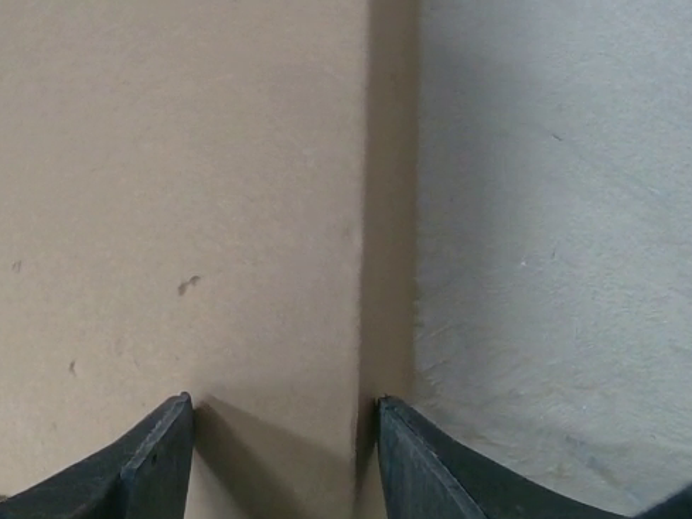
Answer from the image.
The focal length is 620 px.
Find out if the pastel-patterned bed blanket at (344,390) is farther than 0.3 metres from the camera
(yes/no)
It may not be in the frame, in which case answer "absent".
absent
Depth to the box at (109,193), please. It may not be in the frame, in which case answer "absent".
About 0.160 metres
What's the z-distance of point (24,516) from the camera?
About 0.068 metres
